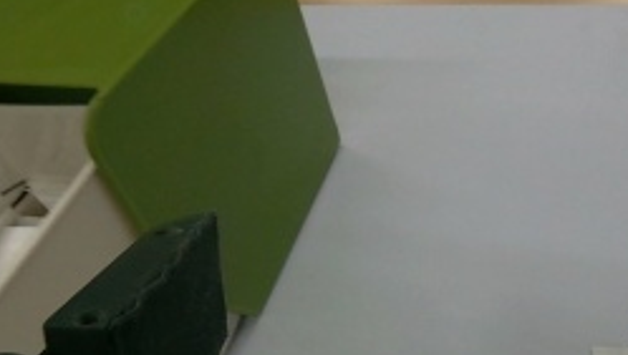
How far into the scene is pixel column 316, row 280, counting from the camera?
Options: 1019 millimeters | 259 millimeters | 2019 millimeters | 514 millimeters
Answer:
259 millimeters
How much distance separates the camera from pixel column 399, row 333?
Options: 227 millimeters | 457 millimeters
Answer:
227 millimeters
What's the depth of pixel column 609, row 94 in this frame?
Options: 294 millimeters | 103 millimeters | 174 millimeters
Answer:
294 millimeters
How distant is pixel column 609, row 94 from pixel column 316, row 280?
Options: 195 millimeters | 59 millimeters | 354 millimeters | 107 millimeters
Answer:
195 millimeters
